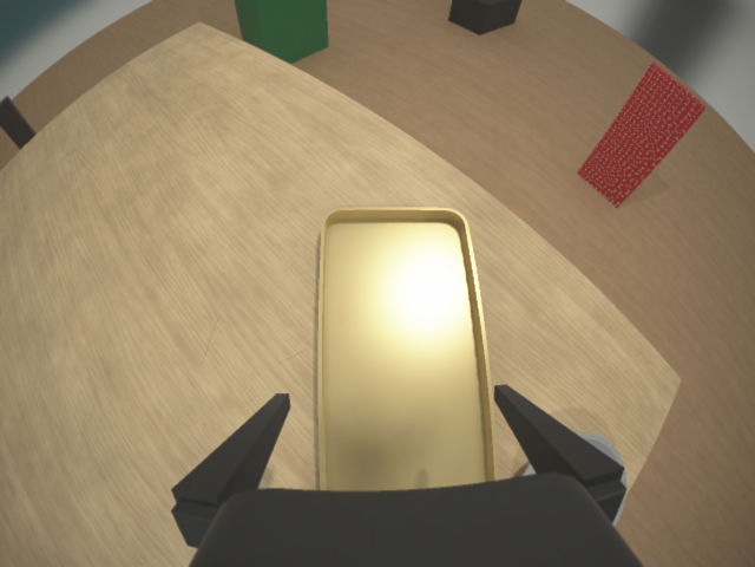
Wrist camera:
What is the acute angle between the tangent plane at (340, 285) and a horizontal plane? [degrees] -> Roughly 0 degrees.
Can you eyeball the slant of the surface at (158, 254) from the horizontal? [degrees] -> Roughly 0 degrees.
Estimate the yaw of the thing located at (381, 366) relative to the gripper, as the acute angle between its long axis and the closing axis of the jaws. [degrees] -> Roughly 89 degrees.
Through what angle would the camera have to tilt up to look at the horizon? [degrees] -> Roughly 67 degrees.
